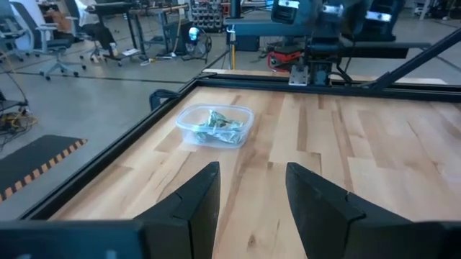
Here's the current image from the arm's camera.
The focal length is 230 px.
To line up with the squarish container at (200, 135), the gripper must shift left.
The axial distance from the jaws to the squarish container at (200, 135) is 0.31 meters.
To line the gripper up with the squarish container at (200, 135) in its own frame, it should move 0.07 meters to the left and 0.10 meters down.
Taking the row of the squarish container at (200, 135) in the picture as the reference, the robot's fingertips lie below it.
